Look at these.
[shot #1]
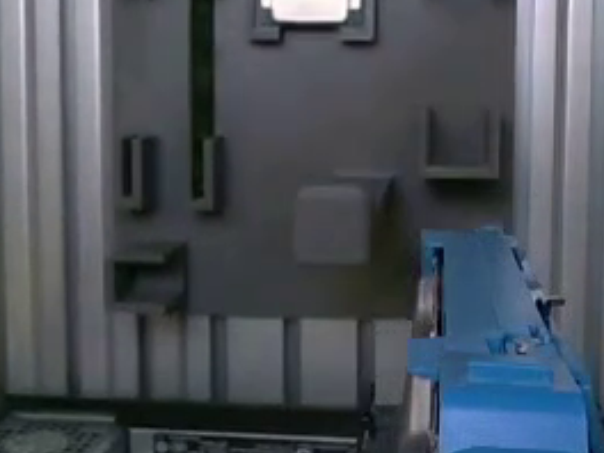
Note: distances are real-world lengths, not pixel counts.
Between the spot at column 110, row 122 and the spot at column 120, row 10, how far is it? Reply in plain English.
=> The 3D distance between the spot at column 120, row 10 and the spot at column 110, row 122 comes to 5.8cm.
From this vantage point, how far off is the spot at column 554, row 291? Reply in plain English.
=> From where the picture was taken, the spot at column 554, row 291 is about 45.8cm away.
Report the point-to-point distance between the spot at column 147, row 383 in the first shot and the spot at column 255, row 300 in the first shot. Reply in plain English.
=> The Euclidean distance from the spot at column 147, row 383 in the first shot to the spot at column 255, row 300 in the first shot measures 7.6cm.
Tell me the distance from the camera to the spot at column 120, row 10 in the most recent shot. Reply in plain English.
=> The distance from the camera to the spot at column 120, row 10 in the most recent shot is 46.5cm.
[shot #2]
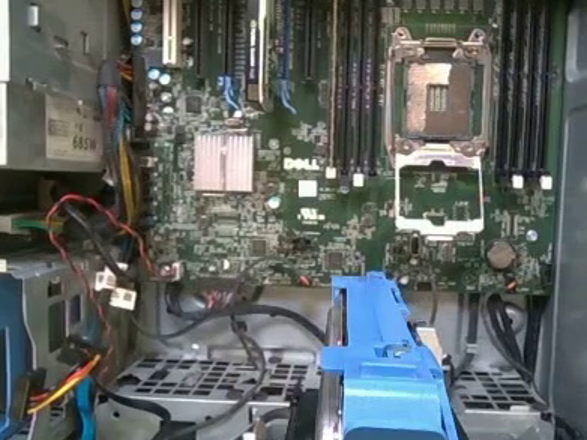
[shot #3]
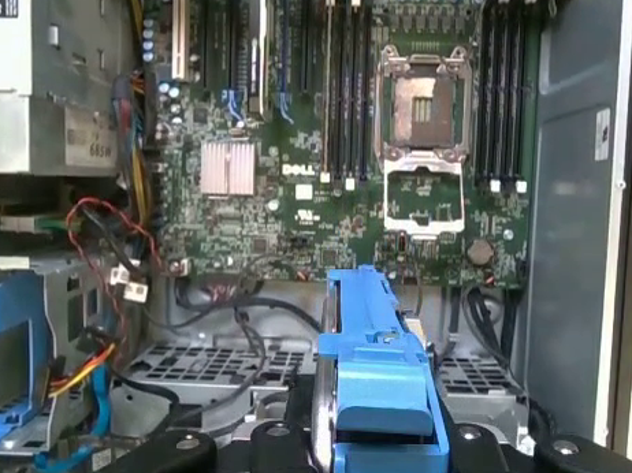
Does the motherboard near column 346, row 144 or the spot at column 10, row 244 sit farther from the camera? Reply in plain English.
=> When the motherboard near column 346, row 144 and the spot at column 10, row 244 are compared by camera distance, the farther is the motherboard near column 346, row 144.
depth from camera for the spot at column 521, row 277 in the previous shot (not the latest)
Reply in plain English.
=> The spot at column 521, row 277 in the previous shot (not the latest) has a depth from the camera of 43.8cm.
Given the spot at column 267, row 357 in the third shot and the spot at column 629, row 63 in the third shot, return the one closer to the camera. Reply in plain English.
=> Depth-wise, of the spot at column 267, row 357 in the third shot and the spot at column 629, row 63 in the third shot, the nearer is the spot at column 629, row 63 in the third shot.
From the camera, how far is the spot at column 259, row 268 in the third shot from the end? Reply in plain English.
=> Along the camera's viewing axis, the spot at column 259, row 268 in the third shot from the end is 47.3cm out.
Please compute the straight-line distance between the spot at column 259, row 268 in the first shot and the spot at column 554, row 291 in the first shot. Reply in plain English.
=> The distance from the spot at column 259, row 268 in the first shot to the spot at column 554, row 291 in the first shot is 15.4cm.
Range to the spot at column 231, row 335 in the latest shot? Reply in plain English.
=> The spot at column 231, row 335 in the latest shot appears at a camera distance of 47.3cm.
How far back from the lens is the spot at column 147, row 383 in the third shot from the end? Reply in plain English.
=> Measured from the camera, the spot at column 147, row 383 in the third shot from the end is 49.8cm away.
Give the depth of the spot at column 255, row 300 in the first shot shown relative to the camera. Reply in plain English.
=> The picture puts the spot at column 255, row 300 in the first shot shown at a depth of 47.6cm.
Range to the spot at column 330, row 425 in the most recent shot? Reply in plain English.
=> Seen from the camera, the spot at column 330, row 425 in the most recent shot lies at a depth of 10.7cm.
